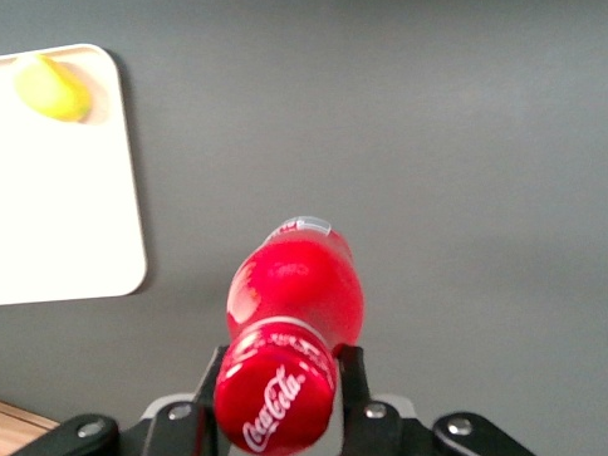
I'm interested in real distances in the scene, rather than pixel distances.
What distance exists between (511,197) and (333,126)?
19.0 centimetres

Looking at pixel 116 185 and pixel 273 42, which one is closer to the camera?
pixel 273 42

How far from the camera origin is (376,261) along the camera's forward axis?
496mm

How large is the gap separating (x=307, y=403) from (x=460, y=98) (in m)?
0.423

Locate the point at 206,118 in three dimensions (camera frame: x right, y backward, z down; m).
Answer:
(-0.100, -0.497, -0.113)

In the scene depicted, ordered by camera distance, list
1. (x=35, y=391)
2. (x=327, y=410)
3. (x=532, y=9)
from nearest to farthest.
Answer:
1. (x=327, y=410)
2. (x=532, y=9)
3. (x=35, y=391)

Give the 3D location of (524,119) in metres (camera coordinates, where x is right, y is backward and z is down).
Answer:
(0.214, -0.459, -0.105)

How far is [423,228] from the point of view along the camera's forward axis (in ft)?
1.593

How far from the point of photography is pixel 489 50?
45.4 centimetres

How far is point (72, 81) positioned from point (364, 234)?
0.334 m

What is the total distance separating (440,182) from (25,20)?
0.465 meters

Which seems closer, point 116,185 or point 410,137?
point 410,137

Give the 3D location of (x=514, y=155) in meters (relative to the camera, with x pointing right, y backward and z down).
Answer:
(0.206, -0.465, -0.071)

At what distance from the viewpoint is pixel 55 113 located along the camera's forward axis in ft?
1.566

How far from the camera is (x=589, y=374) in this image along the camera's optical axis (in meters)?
0.486

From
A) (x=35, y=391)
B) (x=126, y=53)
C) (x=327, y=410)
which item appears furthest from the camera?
(x=35, y=391)

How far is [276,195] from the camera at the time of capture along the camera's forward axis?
0.499m

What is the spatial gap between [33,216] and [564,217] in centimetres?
55.6

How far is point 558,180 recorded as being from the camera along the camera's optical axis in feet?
1.520

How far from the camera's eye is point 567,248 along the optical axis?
18.55 inches

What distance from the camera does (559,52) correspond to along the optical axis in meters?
0.447

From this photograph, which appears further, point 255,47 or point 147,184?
point 147,184

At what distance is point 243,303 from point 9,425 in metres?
0.528
